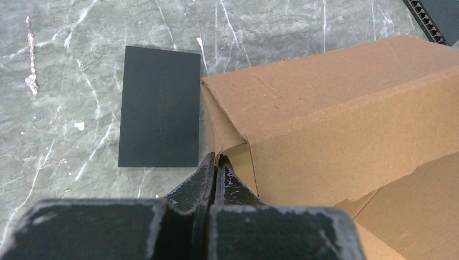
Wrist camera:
- Does the gripper move away from the box at (332,124) when it travels right?
- No
- the move from the box at (332,124) to the black rectangle at (159,102) in camera left/right, up/down, forward/back?
- Left: 14.0 cm, up: 3.5 cm and forward: 19.7 cm
